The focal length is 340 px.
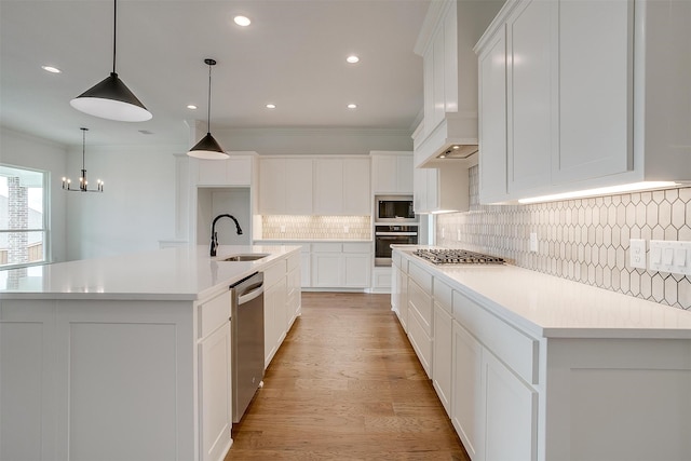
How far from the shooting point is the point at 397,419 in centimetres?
213

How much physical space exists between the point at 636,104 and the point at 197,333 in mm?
1781

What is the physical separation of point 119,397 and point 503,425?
5.16 ft

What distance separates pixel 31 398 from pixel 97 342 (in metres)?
0.38

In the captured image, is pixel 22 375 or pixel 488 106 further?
pixel 488 106

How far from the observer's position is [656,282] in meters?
1.31

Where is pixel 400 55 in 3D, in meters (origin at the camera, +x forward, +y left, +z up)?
(3.66, -0.59, 1.88)

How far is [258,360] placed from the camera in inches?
93.7

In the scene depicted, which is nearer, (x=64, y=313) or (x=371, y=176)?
(x=64, y=313)

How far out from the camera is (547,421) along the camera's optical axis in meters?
1.02

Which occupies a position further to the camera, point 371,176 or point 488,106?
point 371,176

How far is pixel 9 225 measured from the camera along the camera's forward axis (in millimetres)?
6512

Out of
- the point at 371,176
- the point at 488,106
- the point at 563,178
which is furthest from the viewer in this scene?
the point at 371,176

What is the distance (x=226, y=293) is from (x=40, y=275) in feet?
3.38

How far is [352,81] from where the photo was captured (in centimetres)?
430

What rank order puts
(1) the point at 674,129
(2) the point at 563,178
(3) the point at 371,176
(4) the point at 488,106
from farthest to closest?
(3) the point at 371,176 > (4) the point at 488,106 > (2) the point at 563,178 > (1) the point at 674,129

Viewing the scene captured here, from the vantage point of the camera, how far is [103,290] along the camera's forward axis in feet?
4.82

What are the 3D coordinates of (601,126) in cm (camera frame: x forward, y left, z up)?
(114, -86, 35)

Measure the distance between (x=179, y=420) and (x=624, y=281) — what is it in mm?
1996

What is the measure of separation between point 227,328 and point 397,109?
4.49m

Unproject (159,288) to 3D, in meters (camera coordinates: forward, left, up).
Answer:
(1.51, 0.83, -0.26)

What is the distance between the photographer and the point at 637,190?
135 centimetres

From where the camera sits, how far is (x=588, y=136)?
1.21m
